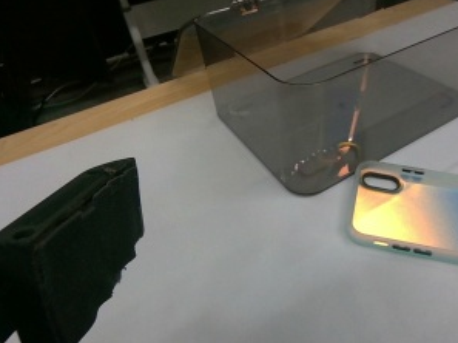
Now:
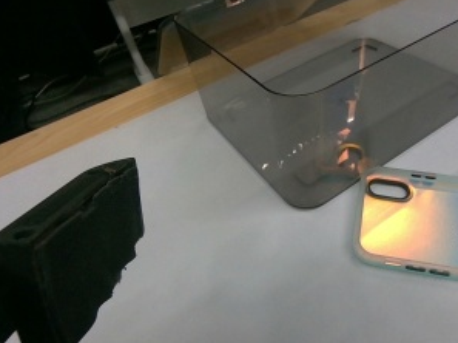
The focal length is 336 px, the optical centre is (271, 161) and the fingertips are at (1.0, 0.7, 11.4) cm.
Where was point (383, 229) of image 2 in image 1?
[374, 215]
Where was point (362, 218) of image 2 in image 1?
[355, 205]
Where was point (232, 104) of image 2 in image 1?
[242, 102]
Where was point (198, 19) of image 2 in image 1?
[215, 24]
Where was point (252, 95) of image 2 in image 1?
[262, 93]
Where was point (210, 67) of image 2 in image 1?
[225, 65]
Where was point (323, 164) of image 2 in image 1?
[322, 157]
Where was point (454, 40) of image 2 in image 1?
[444, 54]
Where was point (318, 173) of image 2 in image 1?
[317, 165]
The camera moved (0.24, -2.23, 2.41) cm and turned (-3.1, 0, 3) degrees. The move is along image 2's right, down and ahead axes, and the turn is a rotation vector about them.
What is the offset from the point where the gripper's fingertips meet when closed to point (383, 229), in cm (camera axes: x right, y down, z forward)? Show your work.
Same point in image 1: (374, 215)
Lens distortion: small
Without the rotation = (374, 215) rotated by (3.1, 0, -3) degrees = (375, 191)
Disparity in y = 191 - 229 = -38 px
Pixels from centre = 191 - 161 = 30 px
Depth = (focal length * move down - pixels from centre * move ahead) / disparity = (336 * (-2.23) - 30 * 2.41) / (-38) = (-749.28 - 72.3) / (-38) = -821.58 / (-38) = 21.6 cm
Right of the camera = (x - centre x) * depth / focal length = (383 - 271) * 21.6 / 336 = 7.2 cm
Down from the camera = (y - centre y) * depth / focal length = (229 - 161) * 21.6 / 336 = 4.4 cm
From the fingertips = (right, down, depth) - fingertips = (7.2, 4.4, 21.6) - (1.0, 0.7, 11.4) = (6.2, 3.7, 10.2) cm
Is that point where the fingertips would close? no
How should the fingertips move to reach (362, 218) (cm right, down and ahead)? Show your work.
Same point in image 1: (355, 205)
Lens distortion: small
Without the rotation = (355, 205) rotated by (3.1, 0, -3) degrees = (356, 182)
Disparity in y = 182 - 218 = -36 px
Pixels from centre = 182 - 161 = 21 px
Depth = (focal length * move down - pixels from centre * move ahead) / disparity = (336 * (-2.23) - 21 * 2.41) / (-36) = (-749.28 - 50.61) / (-36) = -799.89 / (-36) = 22.2 cm
Right of the camera = (x - centre x) * depth / focal length = (362 - 271) * 22.2 / 336 = 6.0 cm
Down from the camera = (y - centre y) * depth / focal length = (218 - 161) * 22.2 / 336 = 3.8 cm
From the fingertips = (right, down, depth) - fingertips = (6.0, 3.8, 22.2) - (1.0, 0.7, 11.4) = (5.0, 3.1, 10.8) cm
Is that point where the fingertips would close? no
